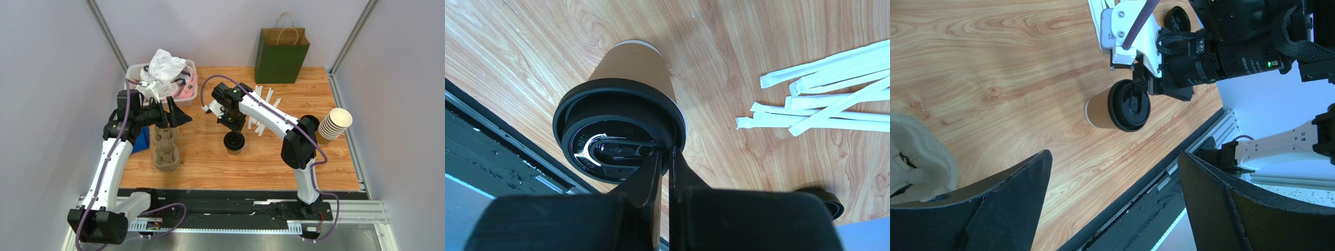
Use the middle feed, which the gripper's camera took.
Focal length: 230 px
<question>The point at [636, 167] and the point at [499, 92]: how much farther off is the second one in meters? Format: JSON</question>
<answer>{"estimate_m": 0.09}</answer>
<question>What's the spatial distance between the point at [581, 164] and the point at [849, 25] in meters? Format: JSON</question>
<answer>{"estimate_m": 0.26}</answer>
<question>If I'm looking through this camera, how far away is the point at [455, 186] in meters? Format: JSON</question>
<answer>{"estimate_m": 0.35}</answer>
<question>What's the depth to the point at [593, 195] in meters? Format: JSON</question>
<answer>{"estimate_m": 0.03}</answer>
